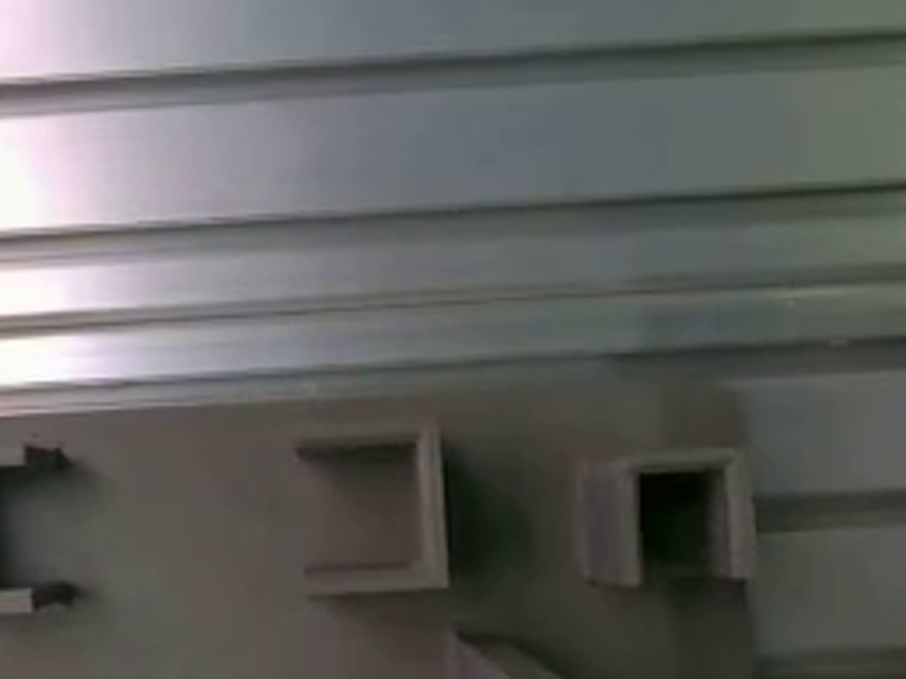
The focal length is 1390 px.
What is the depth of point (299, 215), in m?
0.36
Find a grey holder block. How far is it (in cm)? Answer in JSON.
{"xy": [659, 516], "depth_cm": 34.0}
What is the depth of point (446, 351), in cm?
35.7
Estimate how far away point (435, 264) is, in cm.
35.8
